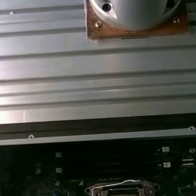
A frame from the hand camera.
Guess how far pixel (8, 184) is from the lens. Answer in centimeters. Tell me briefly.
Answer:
From where the picture was taken, pixel (8, 184) is about 37.1 centimeters away.
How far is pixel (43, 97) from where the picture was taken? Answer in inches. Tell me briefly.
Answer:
The distance between the lens and pixel (43, 97) is 16.8 inches.
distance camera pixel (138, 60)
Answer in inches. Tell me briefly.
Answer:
The estimated depth of pixel (138, 60) from the camera is 17.0 inches.
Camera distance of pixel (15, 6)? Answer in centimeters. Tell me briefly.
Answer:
Measured from the camera, pixel (15, 6) is 46.7 centimeters away.
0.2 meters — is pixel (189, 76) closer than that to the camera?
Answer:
No
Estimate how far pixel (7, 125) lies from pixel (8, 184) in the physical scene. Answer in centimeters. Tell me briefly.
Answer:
The actual distance between pixel (8, 184) and pixel (7, 125) is close to 16.7 centimeters.
